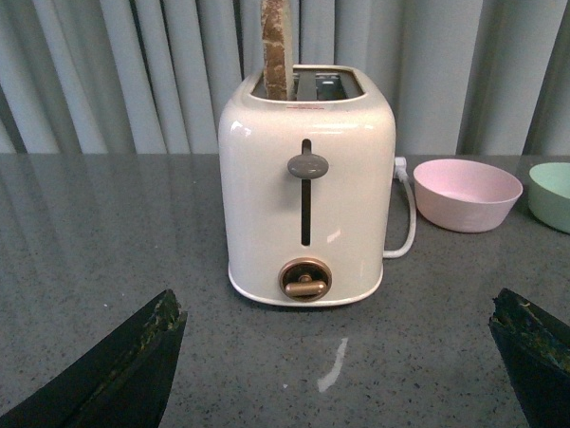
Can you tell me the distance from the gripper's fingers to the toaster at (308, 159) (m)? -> 0.126 m from the fingertips.
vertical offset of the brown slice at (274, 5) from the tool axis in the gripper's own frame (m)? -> Shift 0.065 m up.
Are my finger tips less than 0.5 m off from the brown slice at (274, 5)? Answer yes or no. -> Yes.
